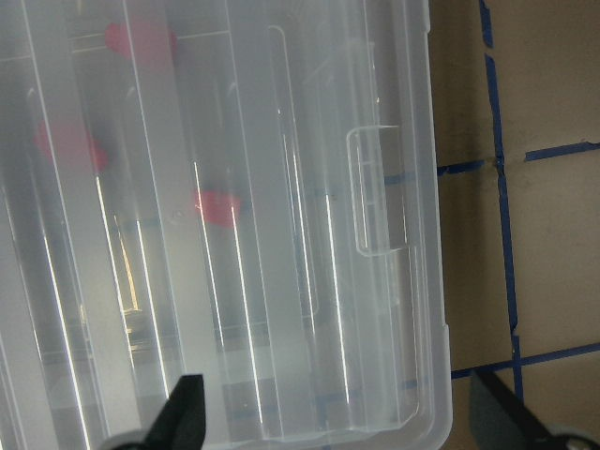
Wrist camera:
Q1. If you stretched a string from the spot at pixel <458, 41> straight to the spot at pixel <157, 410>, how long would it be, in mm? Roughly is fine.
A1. 490 mm.

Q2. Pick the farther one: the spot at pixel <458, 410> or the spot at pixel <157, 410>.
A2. The spot at pixel <458, 410>.

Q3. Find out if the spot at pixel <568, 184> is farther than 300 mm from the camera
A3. Yes.

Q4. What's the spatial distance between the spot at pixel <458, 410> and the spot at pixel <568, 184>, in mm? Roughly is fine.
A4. 289 mm.

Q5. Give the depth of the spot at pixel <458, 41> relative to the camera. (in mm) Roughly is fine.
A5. 448 mm.

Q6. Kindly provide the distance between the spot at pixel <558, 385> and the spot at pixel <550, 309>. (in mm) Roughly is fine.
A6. 97 mm.

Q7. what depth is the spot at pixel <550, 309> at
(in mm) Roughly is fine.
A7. 500 mm.

